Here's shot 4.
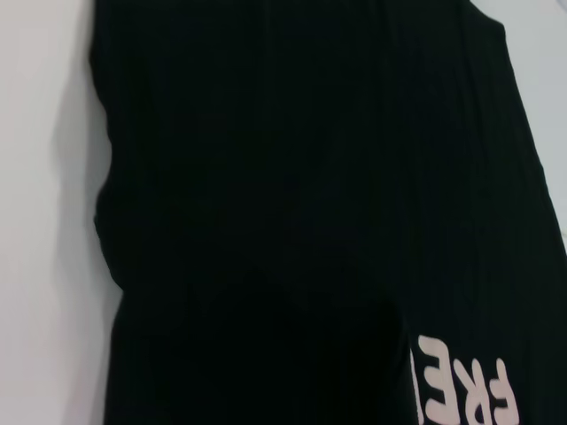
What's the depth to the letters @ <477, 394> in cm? Maybe 36.7 cm.
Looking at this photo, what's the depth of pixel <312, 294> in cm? Roughly 29.0 cm.
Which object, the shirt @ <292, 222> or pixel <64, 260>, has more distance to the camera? Farther: the shirt @ <292, 222>
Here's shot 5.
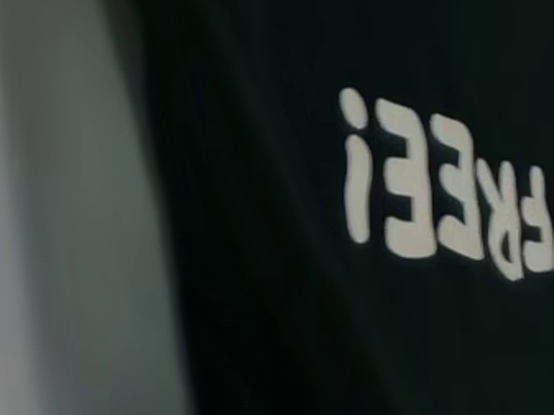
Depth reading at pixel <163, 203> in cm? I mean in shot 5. About 24.2 cm from the camera.
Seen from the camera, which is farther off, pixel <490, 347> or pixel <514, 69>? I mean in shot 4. Pixel <514, 69> is farther.
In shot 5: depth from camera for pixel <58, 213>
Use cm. The camera is 21.6 cm from pixel <58, 213>.
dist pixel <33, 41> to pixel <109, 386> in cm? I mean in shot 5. Roughly 7.6 cm in a straight line.
